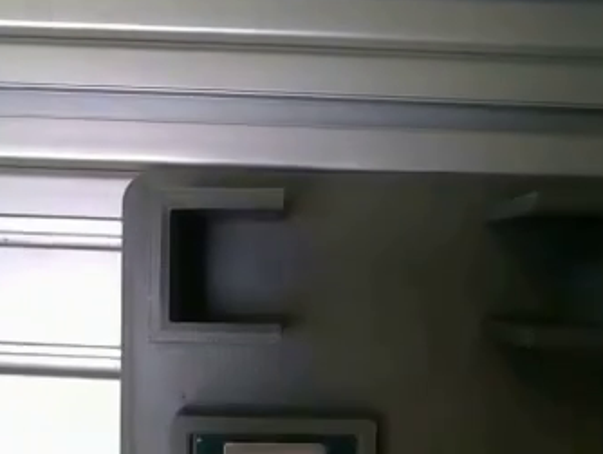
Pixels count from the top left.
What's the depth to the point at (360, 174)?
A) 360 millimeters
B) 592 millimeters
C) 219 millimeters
C) 219 millimeters

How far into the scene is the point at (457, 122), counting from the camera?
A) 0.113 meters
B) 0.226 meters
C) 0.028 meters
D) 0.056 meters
B) 0.226 meters

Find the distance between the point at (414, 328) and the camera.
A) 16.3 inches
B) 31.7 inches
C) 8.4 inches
C) 8.4 inches

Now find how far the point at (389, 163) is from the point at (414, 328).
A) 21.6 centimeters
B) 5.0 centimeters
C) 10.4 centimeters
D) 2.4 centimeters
B) 5.0 centimeters

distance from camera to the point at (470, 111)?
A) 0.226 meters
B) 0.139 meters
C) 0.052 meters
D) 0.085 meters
A) 0.226 meters

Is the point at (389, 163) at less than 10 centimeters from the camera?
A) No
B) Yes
A) No

